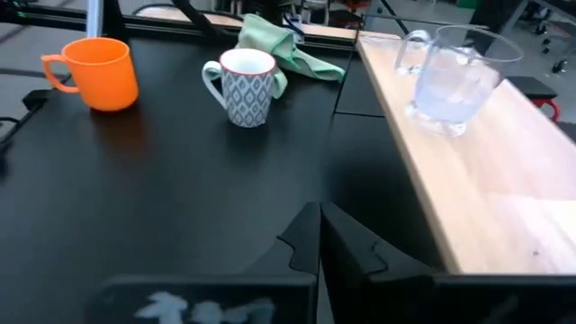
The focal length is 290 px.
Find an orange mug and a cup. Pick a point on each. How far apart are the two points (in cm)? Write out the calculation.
Orange mug: pixel (94, 57), depth ≈ 46.1 cm
Cup: pixel (245, 67), depth ≈ 43.4 cm
Gap in the image plane ≈ 24.6 cm
Depth gap = 46.1 - 43.4 = 2.7 cm
Straight-line distance = sqrt(gap in the image plane^2 + depth gap^2) = sqrt(24.6^2 + 2.7^2) = 24.7 cm
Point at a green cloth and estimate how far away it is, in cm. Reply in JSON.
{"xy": [263, 36], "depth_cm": 57.4}
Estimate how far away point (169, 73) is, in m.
0.582
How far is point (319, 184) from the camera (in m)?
0.424
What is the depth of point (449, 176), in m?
0.253
